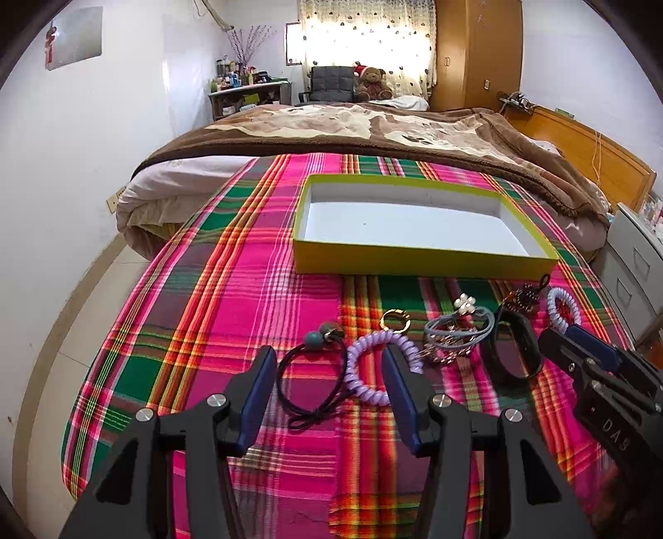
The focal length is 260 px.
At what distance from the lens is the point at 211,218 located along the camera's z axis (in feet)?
0.939

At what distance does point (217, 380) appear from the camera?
14.8 cm

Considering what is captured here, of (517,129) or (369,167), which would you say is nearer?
(369,167)

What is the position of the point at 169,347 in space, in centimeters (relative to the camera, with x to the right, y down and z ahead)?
(-11.9, 4.6, 16.2)

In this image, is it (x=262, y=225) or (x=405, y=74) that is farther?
(x=405, y=74)

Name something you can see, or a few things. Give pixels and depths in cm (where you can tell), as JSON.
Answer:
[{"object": "yellow tray", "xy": [423, 263], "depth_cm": 20.1}, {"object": "purple coil tie", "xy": [383, 367]}]

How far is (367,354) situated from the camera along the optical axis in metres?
0.165

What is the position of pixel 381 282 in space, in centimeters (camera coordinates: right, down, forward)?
(4.5, -0.2, 21.2)

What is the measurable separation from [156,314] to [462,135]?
152.6 cm

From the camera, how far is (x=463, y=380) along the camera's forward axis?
0.147 m

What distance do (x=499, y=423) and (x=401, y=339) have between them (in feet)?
0.344

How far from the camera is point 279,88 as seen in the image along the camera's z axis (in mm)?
1896

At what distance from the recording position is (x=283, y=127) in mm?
824

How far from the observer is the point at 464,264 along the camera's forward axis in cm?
20.0

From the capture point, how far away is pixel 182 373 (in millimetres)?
148

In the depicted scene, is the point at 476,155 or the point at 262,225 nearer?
the point at 262,225

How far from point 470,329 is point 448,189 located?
218 millimetres

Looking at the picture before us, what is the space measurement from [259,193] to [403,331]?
271 millimetres
